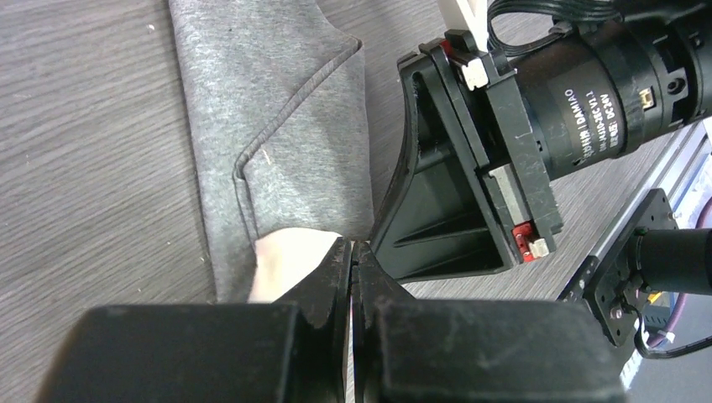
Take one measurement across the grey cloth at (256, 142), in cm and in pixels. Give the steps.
Actual size ≈ 9.5 cm
Edge pixels: (193, 152), (367, 125)
Apparent size = √((367 - 193)² + (152 - 125)²) = 176 px
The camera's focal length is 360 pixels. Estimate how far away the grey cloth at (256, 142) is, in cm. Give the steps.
Distance = focal length · actual size / apparent size = 360 · 9.5 / 176 = 19.4 cm
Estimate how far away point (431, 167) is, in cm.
15.4
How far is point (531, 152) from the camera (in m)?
0.131
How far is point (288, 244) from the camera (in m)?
0.183
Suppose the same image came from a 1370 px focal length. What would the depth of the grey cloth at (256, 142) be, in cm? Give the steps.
Distance = focal length · actual size / apparent size = 1370 · 9.5 / 176 = 73.9 cm
